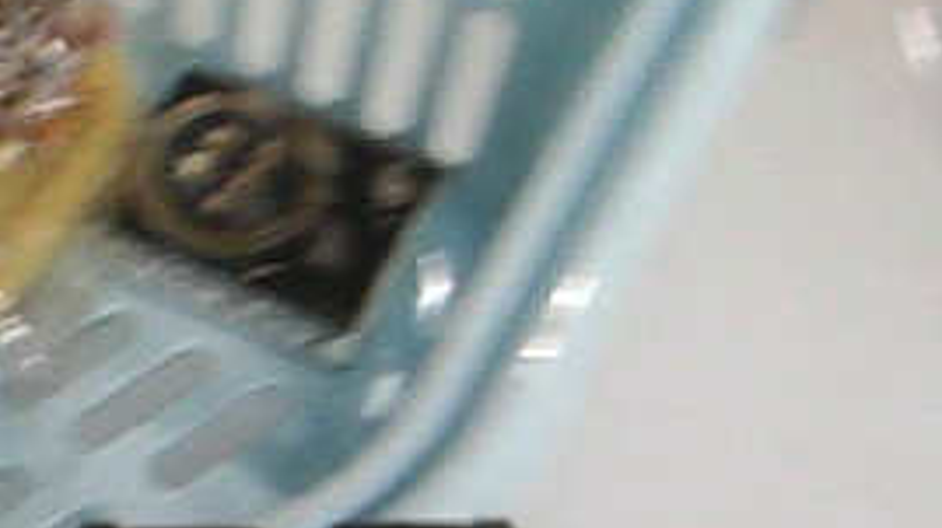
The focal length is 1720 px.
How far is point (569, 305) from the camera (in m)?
0.233
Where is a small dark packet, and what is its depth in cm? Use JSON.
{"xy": [257, 197], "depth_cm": 42.7}
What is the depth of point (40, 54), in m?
0.396
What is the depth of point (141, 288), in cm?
43.4
